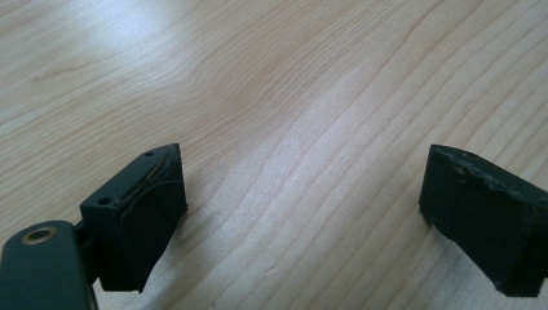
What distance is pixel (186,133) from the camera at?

117 mm

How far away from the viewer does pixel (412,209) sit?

104 mm

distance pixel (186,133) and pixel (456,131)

115 mm

